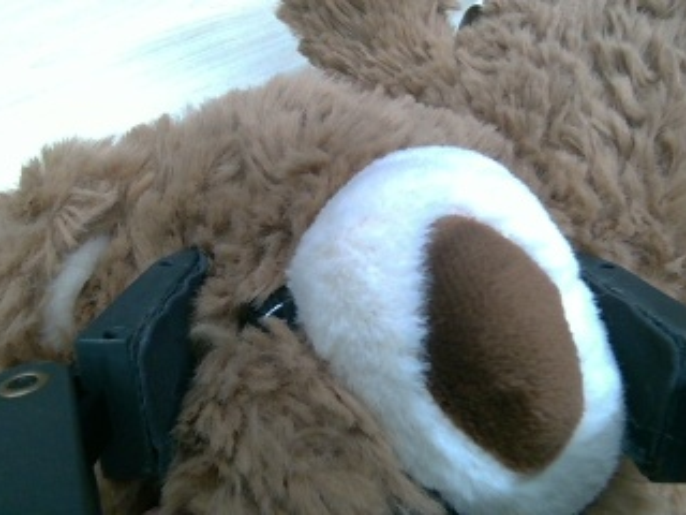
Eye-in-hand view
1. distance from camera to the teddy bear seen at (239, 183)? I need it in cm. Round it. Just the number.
11
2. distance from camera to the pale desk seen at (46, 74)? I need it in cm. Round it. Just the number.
18
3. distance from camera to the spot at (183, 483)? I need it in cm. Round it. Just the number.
7
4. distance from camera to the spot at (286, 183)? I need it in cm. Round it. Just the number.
10
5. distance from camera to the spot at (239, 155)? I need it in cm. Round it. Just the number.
11
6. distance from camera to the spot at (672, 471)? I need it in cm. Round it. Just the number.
7
